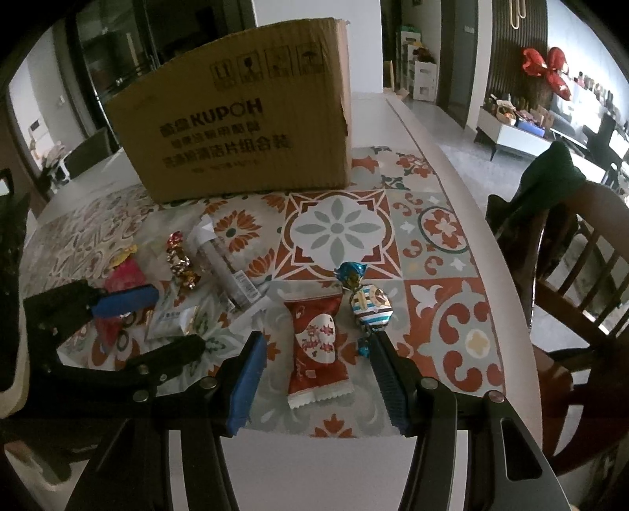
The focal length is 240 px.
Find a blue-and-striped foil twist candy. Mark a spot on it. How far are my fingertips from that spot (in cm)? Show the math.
Where the fingertips would meet: pixel (320, 337), depth ≈ 12.9 cm
Blue-and-striped foil twist candy: pixel (368, 304), depth ≈ 13.2 cm
Ahead = object depth - fingertip depth = 13.2 - 12.9 = 0.3 cm
Right of the fingertips ≈ 2.6 cm
Down from the fingertips ≈ -1.8 cm
Straight-line distance = √(ahead² + right² + down²) = √(0.3² + 2.6² + (-1.8)²) = 3.2 cm
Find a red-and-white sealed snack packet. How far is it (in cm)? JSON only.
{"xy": [317, 346], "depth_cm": 11.9}
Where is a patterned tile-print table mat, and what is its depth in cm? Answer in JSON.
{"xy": [452, 314], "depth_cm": 13.8}
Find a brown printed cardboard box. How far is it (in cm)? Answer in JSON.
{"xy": [244, 122], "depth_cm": 15.8}
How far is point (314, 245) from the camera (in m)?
0.182
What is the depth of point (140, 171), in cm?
19.7
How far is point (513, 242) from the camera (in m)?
0.230
